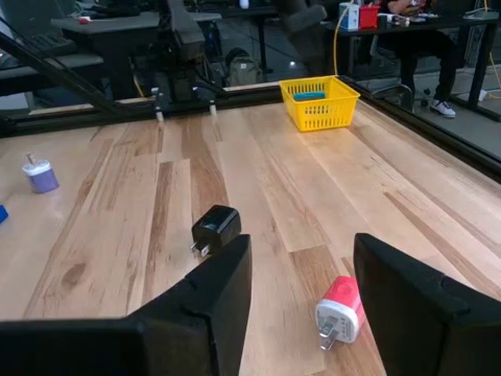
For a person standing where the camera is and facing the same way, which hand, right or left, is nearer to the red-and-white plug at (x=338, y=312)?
right

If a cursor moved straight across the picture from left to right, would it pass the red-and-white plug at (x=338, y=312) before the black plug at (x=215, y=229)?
no

